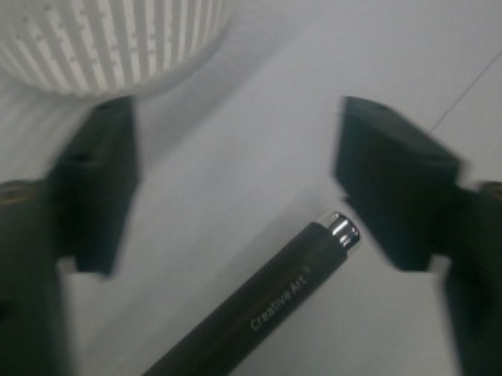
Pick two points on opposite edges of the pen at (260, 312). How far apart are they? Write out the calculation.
True size ≈ 1.9 cm
Opposite edges: (238, 288), (275, 329)
Size in the image = √((275 - 238)² + (329 - 288)²) = 55 px
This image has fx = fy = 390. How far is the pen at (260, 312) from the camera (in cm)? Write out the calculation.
Distance = focal length · true size / size in the image = 390 · 1.9 / 55 = 13.5 cm
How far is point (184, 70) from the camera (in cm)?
17.7
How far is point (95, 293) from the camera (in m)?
0.143
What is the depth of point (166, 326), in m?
0.143
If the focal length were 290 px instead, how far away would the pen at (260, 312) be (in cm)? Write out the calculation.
Distance = focal length · true size / size in the image = 290 · 1.9 / 55 = 10.0 cm
